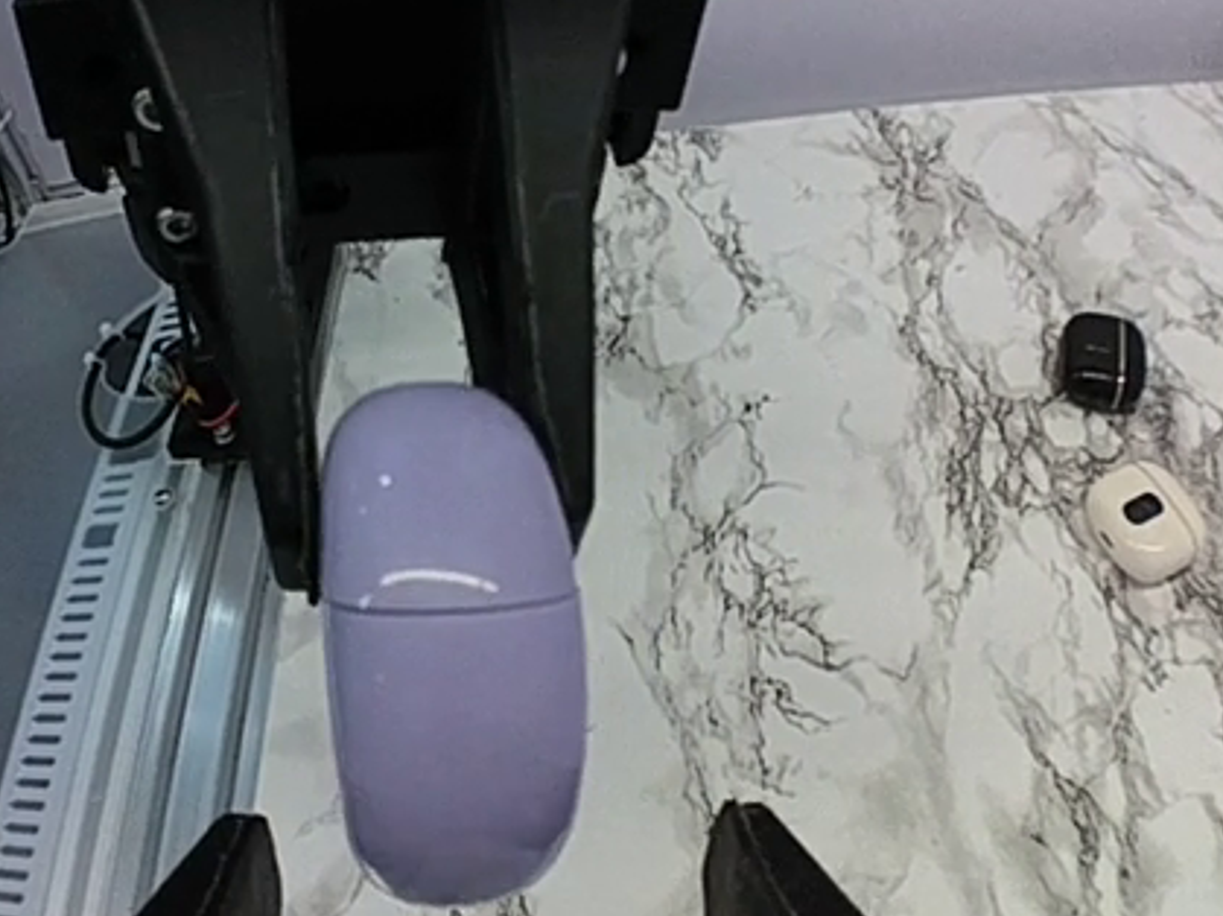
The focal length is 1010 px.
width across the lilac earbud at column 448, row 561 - 2.0 centimetres
